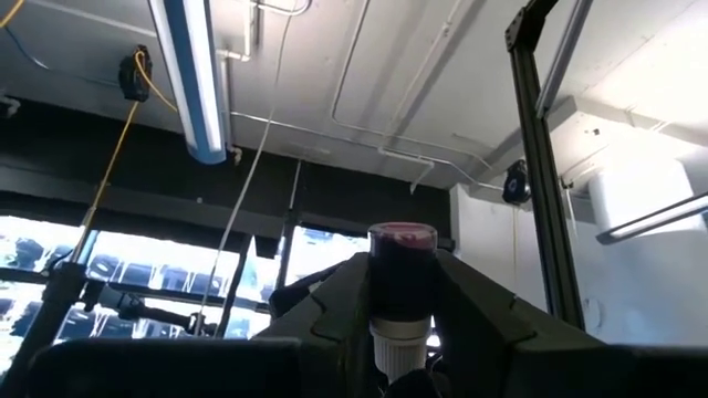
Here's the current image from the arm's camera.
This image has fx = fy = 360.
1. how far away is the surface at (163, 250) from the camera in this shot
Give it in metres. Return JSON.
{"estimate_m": 2.386}
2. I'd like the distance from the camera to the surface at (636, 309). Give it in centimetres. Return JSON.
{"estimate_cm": 232.6}
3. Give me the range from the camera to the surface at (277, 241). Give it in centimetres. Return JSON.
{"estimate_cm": 278.2}
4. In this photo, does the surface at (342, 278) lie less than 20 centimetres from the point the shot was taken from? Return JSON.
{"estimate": true}
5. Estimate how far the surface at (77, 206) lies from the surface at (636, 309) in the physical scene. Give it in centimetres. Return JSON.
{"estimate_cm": 367.0}
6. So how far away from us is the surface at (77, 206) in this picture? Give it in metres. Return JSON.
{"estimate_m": 2.244}
